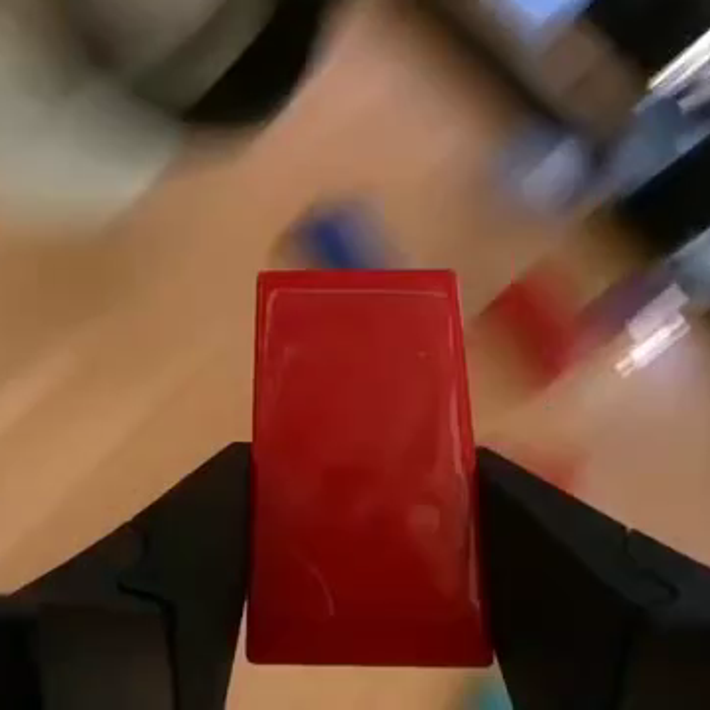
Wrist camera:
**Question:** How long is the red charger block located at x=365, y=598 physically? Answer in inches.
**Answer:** 2.3 in, roughly.

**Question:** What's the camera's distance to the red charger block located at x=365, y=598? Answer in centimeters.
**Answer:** I'd say 8.8 cm.

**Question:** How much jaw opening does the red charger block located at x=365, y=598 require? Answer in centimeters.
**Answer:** About 3.2 cm across.

